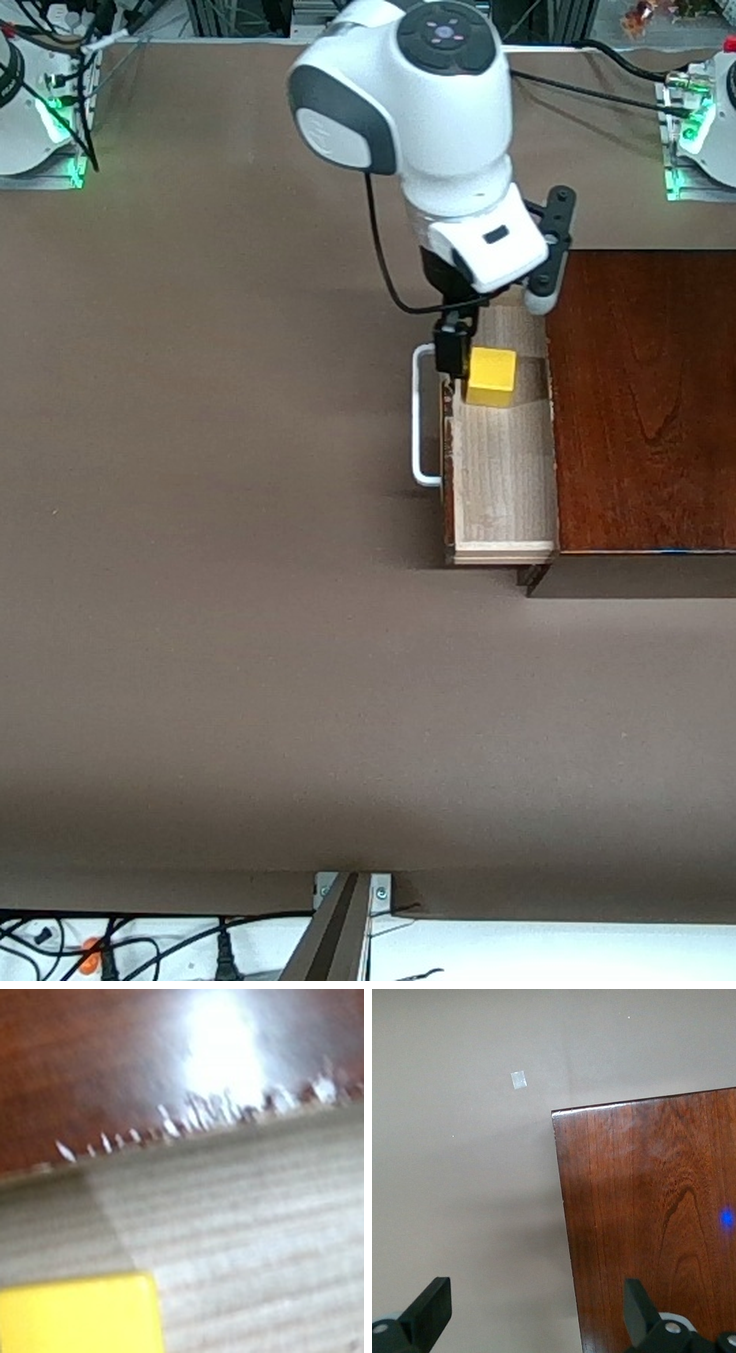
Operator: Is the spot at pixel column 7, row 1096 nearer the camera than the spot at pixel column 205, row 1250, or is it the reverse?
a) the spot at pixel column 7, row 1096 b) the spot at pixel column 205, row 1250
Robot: a
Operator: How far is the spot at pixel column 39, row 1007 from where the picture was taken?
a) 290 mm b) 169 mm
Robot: b
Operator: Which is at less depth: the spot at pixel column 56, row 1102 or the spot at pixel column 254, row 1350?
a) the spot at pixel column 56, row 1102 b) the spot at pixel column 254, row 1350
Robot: a
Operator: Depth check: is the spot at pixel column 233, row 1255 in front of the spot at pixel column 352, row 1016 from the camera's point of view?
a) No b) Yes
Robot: a
